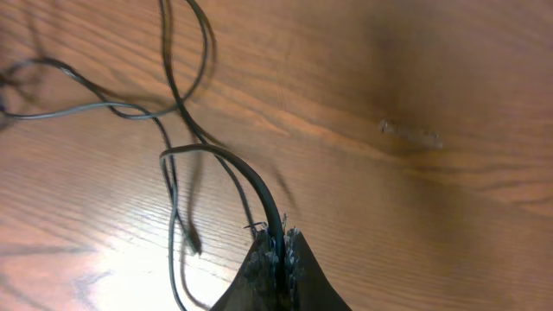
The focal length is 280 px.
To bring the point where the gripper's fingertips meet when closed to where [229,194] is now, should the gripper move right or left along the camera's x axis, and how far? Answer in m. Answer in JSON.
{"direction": "left", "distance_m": 0.048}

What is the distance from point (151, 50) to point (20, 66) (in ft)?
0.45

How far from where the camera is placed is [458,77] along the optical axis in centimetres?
33.5

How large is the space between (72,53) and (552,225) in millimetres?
589

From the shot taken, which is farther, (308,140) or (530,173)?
(530,173)

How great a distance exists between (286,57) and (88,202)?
10.49 inches

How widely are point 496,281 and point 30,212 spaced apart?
0.53m

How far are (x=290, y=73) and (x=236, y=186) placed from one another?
0.14m

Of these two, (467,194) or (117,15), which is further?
(467,194)

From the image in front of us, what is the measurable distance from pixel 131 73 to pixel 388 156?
0.30 metres

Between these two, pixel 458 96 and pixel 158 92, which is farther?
pixel 458 96

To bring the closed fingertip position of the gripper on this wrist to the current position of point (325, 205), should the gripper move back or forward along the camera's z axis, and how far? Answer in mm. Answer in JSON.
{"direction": "forward", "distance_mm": 221}

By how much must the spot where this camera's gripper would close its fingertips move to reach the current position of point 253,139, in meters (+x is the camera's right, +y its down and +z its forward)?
(-0.022, -0.051, 0.217)

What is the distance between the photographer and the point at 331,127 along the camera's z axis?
0.32m

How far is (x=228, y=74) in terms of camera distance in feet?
1.02

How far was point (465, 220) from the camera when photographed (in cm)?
32.9

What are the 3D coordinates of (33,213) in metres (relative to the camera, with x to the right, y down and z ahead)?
(-0.251, 0.063, 0.290)

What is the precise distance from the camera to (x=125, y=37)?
0.30 metres

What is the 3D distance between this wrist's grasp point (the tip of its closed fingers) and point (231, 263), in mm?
231

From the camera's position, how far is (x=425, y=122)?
32.9cm

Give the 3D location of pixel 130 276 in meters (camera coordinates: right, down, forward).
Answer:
(-0.152, 0.130, 0.295)

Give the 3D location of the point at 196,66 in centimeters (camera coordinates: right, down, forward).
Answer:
(-8.6, -9.7, 31.0)

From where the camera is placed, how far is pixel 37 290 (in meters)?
0.29

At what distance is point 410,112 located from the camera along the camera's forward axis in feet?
1.08

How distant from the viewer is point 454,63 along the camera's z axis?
0.34m
